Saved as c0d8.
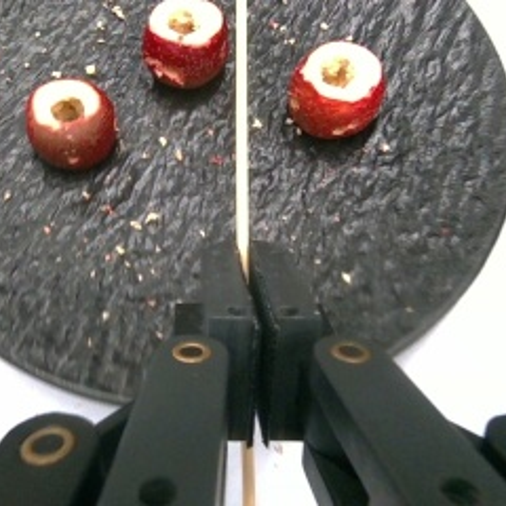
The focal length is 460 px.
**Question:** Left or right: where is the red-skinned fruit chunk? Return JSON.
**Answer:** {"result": "right"}

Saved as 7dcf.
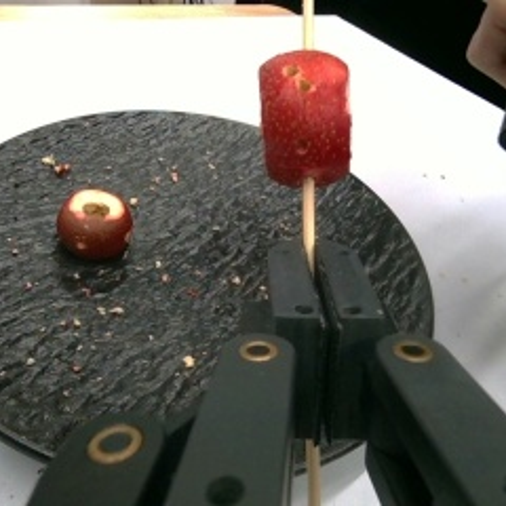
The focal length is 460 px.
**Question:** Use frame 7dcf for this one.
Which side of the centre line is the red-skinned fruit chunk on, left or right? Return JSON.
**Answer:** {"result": "left"}

